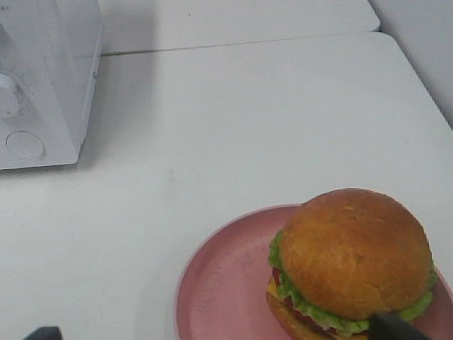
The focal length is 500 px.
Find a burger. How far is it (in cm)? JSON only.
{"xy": [351, 257], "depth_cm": 32.2}
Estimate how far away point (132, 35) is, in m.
0.735
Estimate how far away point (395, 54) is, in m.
0.658
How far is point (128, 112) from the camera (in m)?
0.610
